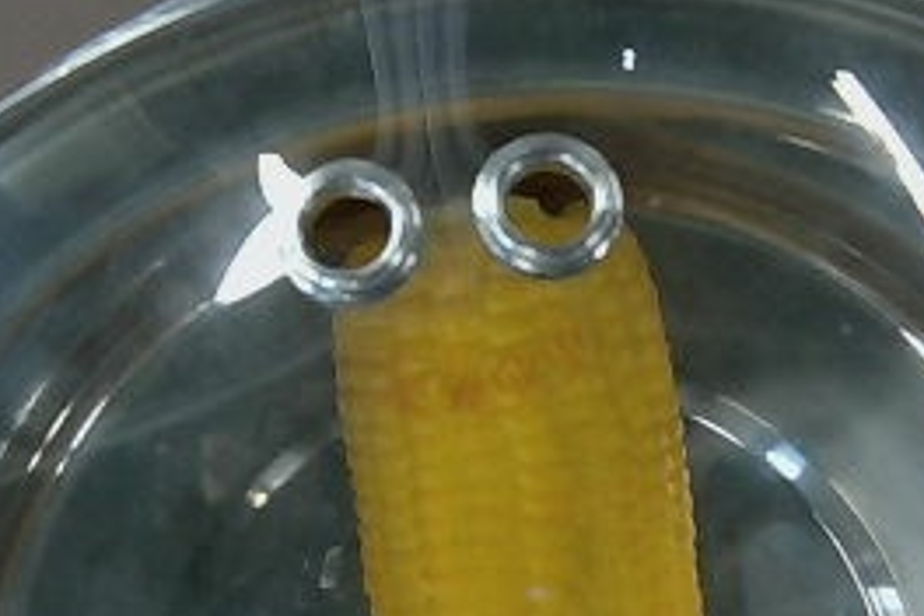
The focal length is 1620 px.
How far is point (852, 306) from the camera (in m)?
0.265
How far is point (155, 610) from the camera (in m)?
0.280
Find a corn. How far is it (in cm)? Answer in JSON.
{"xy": [509, 400], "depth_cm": 22.8}
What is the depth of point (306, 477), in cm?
28.3
